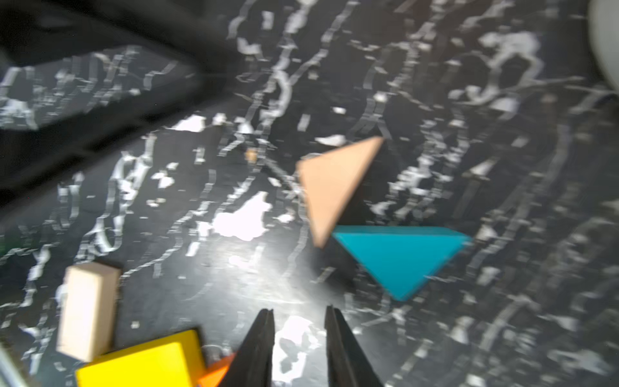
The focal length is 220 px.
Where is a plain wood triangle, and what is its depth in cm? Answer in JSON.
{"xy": [332, 173], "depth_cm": 10.4}
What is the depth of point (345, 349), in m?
0.071
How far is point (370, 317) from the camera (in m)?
0.128
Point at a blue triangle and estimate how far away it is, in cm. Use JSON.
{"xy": [403, 254], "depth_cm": 9.7}
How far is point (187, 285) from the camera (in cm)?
15.3
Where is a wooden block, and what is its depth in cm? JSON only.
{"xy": [91, 280], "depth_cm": 15.3}
